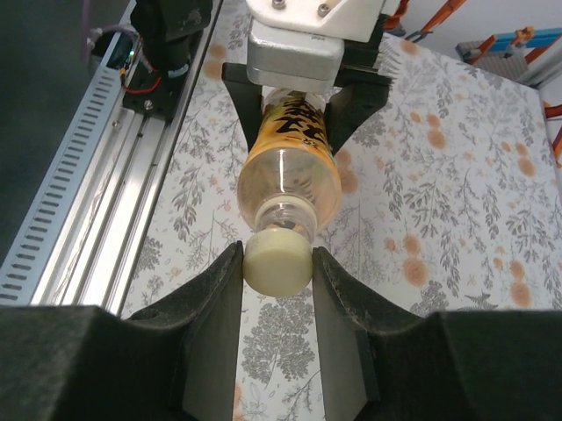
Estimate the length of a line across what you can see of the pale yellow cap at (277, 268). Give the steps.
Real span: about 3.0 cm
Opposite edges: (277, 227), (277, 296)
Apparent span = 296 - 227 = 69 px
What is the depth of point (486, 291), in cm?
53.5
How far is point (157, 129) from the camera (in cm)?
48.2
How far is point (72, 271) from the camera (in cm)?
38.9
